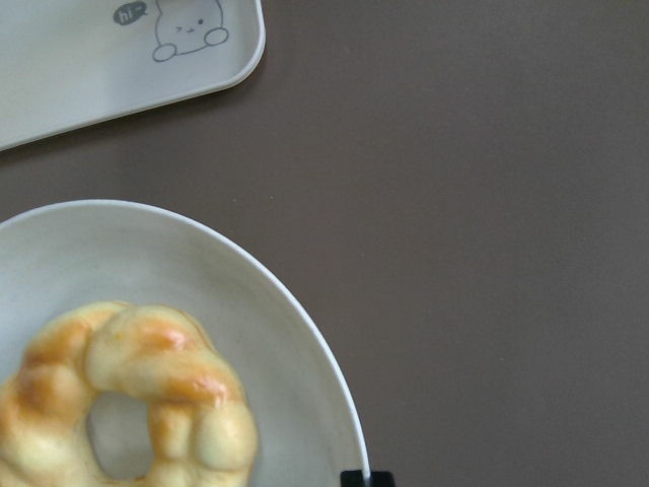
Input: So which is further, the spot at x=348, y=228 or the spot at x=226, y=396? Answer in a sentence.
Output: The more distant is the spot at x=348, y=228.
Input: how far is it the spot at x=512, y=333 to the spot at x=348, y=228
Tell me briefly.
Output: Around 11.3 centimeters, point to point.
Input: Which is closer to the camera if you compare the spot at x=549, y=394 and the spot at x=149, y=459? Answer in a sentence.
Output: That's the spot at x=149, y=459.
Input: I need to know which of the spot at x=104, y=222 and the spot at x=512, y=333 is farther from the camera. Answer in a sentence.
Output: The spot at x=512, y=333 is further.
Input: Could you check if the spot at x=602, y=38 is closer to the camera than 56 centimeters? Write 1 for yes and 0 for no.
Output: 1
